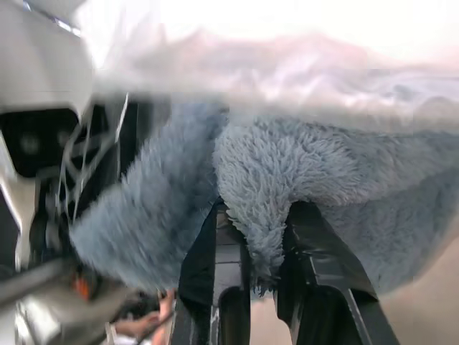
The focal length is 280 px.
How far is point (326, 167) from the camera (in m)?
0.070
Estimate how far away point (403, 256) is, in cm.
9.2
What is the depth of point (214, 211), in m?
0.069
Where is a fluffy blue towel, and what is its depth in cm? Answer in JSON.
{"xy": [386, 190], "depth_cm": 7.9}
